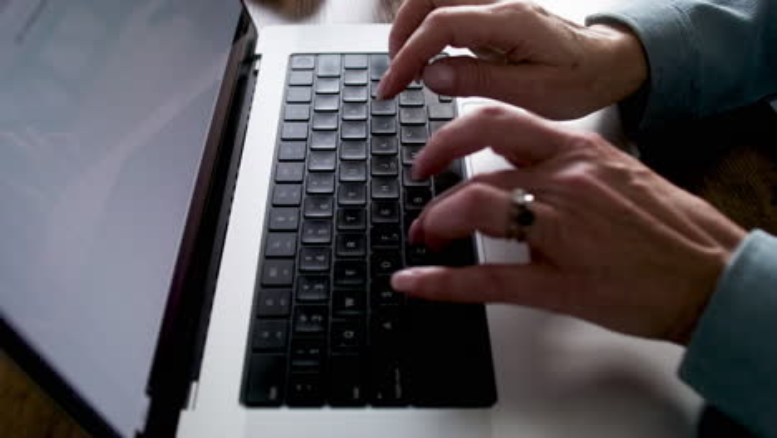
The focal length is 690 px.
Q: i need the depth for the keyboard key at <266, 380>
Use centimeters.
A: I'd estimate 43.7 centimeters.
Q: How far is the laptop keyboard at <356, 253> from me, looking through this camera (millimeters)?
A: Somewhere near 491 millimeters.
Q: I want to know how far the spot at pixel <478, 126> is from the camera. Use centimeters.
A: Close to 45.3 centimeters.
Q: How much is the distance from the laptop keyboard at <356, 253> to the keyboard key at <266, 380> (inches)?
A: The distance is about 4.3 inches.
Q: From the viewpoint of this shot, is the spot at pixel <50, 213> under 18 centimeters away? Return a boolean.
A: false
